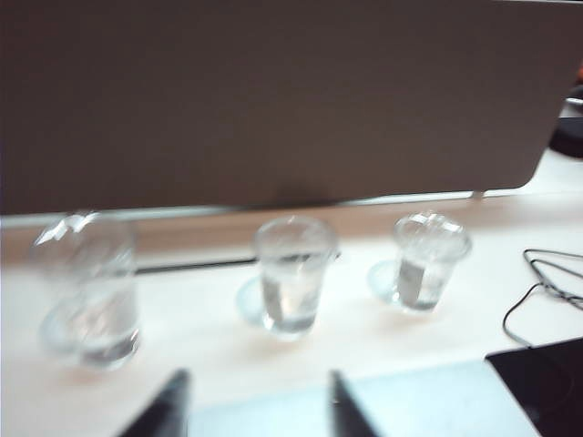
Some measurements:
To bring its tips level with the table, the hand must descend 0.314 m.
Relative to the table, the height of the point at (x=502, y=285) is 0.000 m.
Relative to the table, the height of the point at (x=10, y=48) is 0.276 m.
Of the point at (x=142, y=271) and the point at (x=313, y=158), the point at (x=313, y=158) is higher.
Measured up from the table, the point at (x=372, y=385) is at 0.021 m.
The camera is 0.399 m above the table.
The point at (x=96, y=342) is 0.041 m above the table.
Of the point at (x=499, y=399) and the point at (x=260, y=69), the point at (x=260, y=69) is higher.
